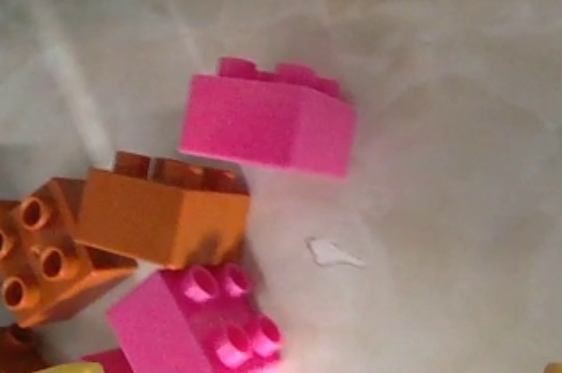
**Question:** Please state how far the pink lego at (x=287, y=118) has to travel left/right, up/down and forward/back, in directions relative to the camera, to get to the orange-brown brick at (x=171, y=212). I need it in cm. A rough figure will do.
**Answer:** 3 cm to the left, 2 cm down, 1 cm forward

**Question:** Is the orange-brown brick at (x=171, y=212) wider than a width of 1.3 cm? True or false?
**Answer:** true

